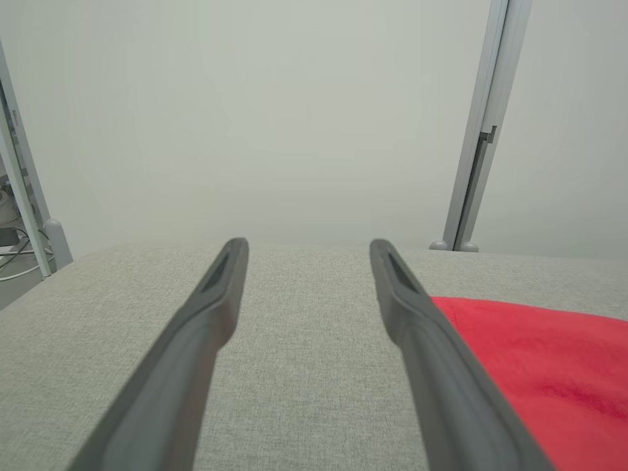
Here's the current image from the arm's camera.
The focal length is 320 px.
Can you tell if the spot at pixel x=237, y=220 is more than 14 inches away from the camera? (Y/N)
Y
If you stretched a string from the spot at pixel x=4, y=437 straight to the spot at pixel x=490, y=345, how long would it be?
13.5 inches
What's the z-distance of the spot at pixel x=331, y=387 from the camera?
9.5 inches
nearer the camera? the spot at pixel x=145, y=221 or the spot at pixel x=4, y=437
the spot at pixel x=4, y=437
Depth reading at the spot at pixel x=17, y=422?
8.6 inches
